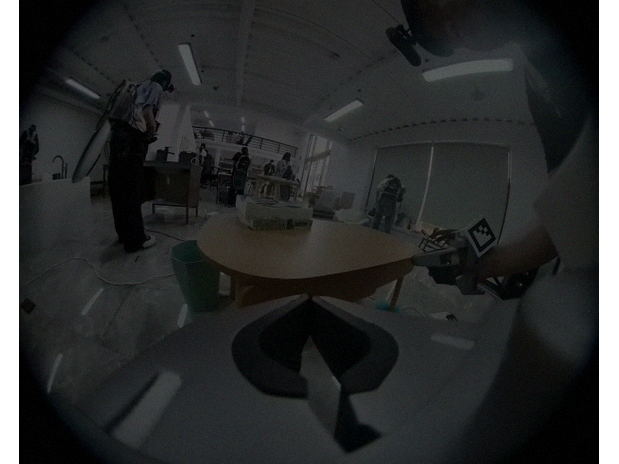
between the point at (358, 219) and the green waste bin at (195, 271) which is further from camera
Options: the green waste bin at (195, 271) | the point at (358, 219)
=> the point at (358, 219)
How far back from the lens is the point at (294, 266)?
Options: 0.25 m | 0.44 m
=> 0.25 m
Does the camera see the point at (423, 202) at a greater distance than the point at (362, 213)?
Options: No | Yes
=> No
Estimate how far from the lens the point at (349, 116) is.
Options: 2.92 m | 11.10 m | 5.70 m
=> 2.92 m
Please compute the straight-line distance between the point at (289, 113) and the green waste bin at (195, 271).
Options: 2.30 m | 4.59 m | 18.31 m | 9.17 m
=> 4.59 m
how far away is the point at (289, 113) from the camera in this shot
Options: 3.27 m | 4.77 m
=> 3.27 m
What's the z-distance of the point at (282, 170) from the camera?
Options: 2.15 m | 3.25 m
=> 3.25 m
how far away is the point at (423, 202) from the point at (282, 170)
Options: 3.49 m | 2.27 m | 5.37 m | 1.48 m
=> 3.49 m
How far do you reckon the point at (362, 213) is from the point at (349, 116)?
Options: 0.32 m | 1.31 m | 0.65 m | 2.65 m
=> 2.65 m
